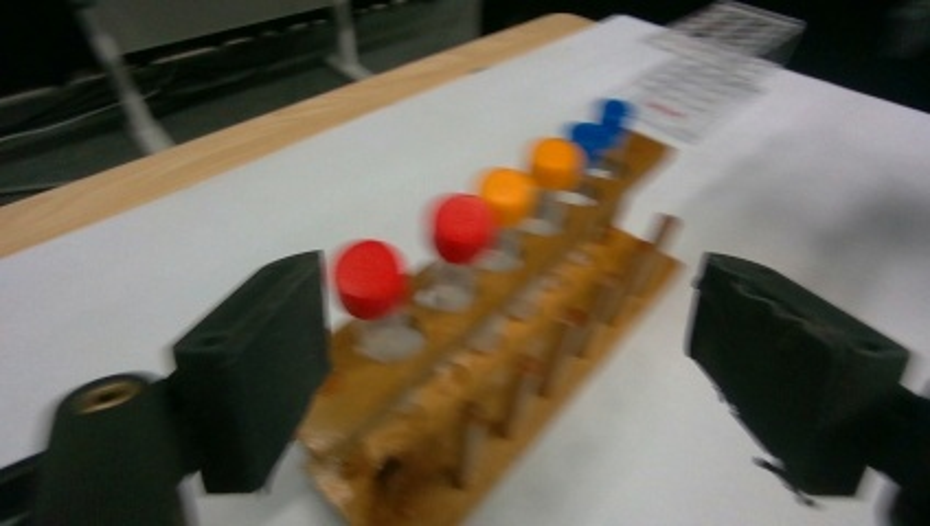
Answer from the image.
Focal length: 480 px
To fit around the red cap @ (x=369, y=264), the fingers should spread 21 mm.
